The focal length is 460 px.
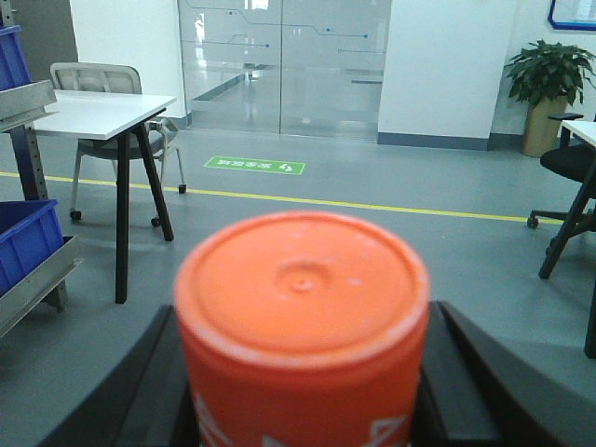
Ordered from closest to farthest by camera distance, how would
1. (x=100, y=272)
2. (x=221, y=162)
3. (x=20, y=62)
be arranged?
(x=20, y=62) → (x=100, y=272) → (x=221, y=162)

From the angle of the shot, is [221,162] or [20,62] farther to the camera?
[221,162]

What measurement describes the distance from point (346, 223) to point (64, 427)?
0.062 m

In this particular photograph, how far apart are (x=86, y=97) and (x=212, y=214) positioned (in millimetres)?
929

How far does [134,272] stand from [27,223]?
737 millimetres

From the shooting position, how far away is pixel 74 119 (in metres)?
1.741

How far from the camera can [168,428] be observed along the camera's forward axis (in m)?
0.093

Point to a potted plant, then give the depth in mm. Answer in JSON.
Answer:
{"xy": [545, 70], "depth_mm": 3664}

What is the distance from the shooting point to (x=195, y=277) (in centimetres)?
8.2

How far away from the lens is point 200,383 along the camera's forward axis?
0.248 feet

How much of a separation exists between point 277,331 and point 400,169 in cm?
360.4

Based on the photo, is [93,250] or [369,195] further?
[369,195]

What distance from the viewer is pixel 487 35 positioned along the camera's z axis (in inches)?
146.07

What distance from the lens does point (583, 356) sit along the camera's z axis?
1698 mm

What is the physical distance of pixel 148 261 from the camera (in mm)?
2225

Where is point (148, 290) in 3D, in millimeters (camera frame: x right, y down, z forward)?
(-642, 357, 2010)

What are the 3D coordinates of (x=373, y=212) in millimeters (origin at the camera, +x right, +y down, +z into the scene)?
(470, 31, 2823)

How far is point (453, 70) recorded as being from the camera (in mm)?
3852

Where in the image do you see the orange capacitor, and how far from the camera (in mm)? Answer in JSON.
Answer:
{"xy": [304, 289], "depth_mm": 81}
